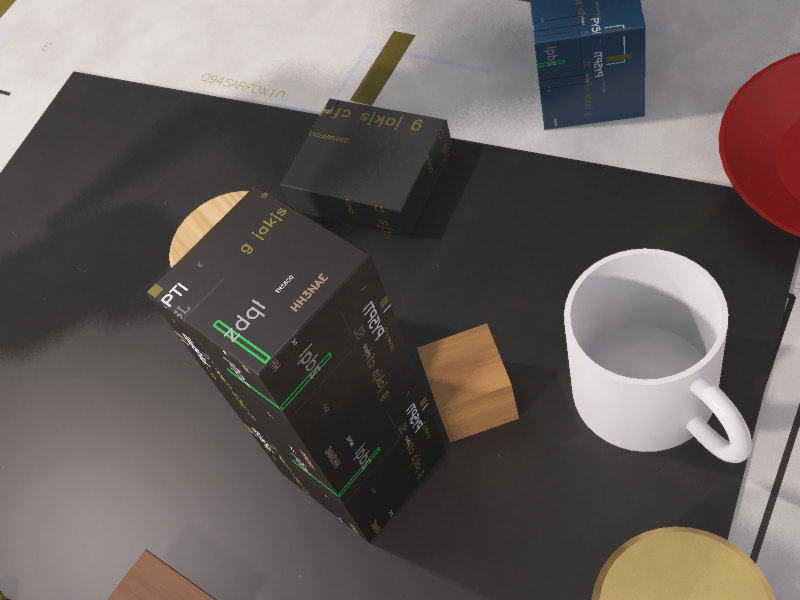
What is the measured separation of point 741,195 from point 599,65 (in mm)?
122

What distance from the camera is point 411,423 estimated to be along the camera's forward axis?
1.687 feet

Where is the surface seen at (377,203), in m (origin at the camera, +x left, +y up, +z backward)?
(0.014, 0.061, -0.637)

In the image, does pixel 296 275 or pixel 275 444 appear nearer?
pixel 296 275

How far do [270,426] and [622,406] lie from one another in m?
0.177

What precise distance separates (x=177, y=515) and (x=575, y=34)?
14.74 inches

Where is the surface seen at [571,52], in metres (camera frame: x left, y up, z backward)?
(-0.107, 0.154, -0.624)

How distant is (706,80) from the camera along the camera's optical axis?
26.74 inches

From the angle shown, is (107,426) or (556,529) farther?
(107,426)

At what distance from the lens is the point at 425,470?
558mm

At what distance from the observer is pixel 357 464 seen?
0.489 meters

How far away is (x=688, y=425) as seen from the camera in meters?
0.525

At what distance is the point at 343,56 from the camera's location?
2.501 feet

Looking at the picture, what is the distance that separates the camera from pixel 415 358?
60.4 centimetres

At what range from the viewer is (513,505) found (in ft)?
1.781

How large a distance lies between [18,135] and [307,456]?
1.518ft

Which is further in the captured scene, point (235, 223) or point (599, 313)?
point (599, 313)
